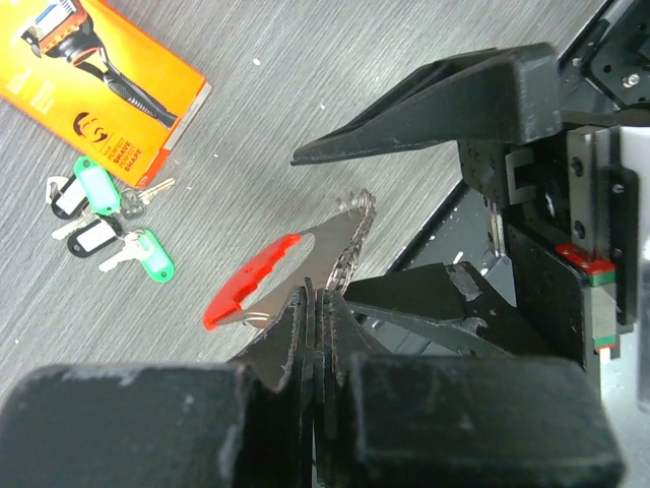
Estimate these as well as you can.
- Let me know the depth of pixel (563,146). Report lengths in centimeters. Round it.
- About 13 cm
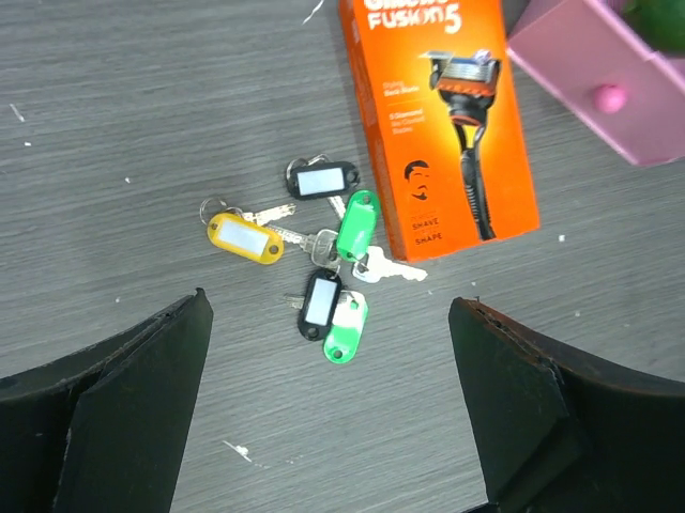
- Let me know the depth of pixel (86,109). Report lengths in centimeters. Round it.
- About 24 cm
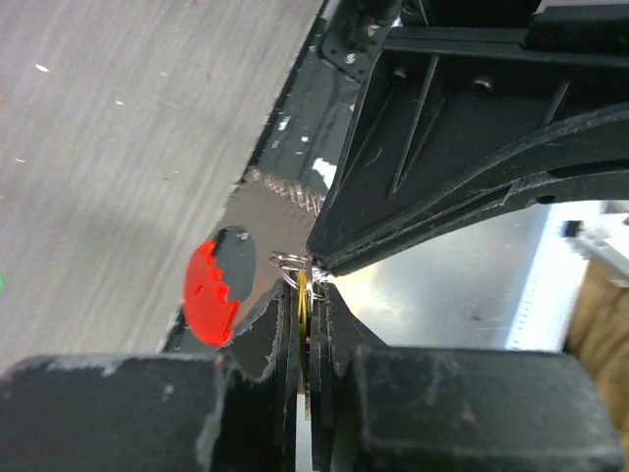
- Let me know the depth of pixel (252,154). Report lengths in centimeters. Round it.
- About 40 cm
